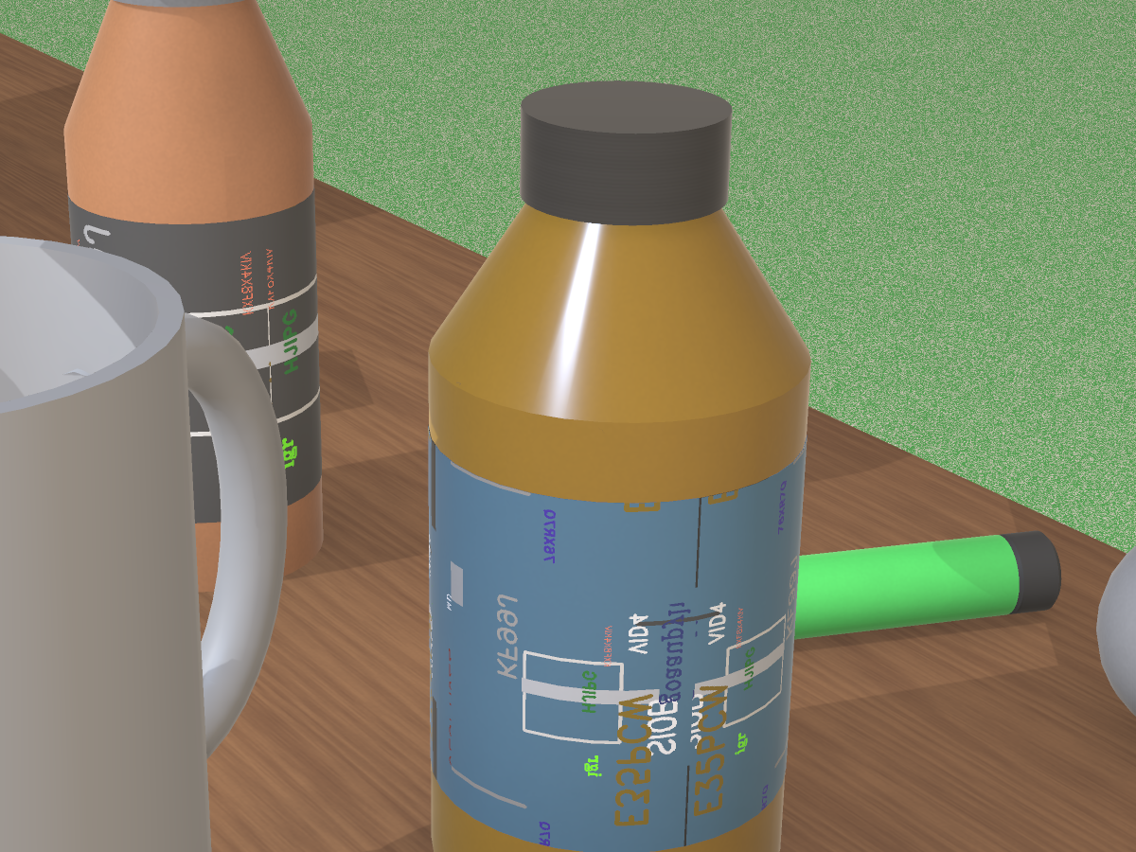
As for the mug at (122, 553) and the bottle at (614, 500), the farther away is the bottle.
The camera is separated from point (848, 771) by 0.383 meters.
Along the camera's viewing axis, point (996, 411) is 2.598 meters out.
